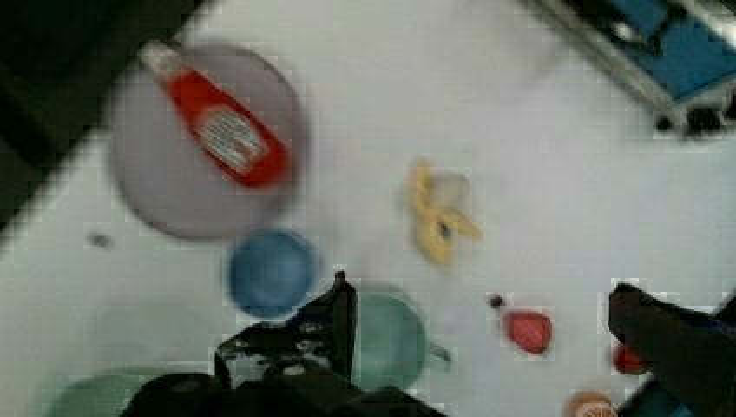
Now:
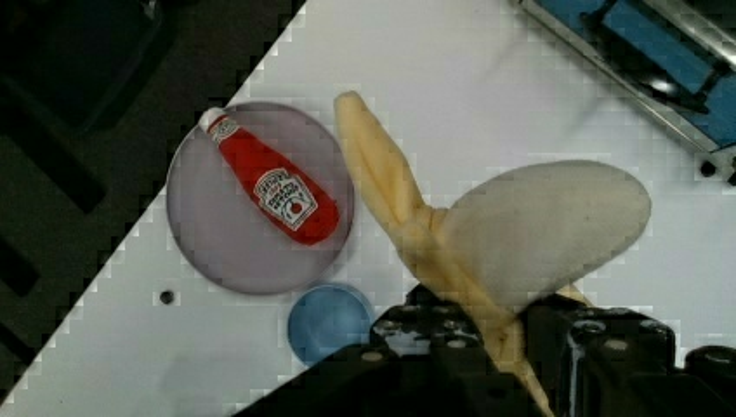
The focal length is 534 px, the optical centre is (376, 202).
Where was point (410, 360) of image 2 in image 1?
on the gripper
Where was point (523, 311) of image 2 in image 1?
moved
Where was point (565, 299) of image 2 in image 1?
on the gripper
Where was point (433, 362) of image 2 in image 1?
on the gripper
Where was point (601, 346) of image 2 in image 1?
on the gripper
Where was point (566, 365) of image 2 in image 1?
on the gripper
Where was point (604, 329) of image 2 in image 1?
on the gripper
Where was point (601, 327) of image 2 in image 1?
on the gripper
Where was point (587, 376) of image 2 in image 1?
on the gripper
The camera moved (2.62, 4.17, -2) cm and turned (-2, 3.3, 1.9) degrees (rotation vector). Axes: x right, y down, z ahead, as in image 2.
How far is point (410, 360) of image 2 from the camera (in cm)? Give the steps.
Match in image 1: it moves with the camera, so can't triangulate
Depth by eye ≈ 11.0 cm
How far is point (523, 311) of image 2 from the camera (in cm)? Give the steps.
Match in image 1: it moved, so can't triangulate
Depth by eye ≈ 15.5 cm
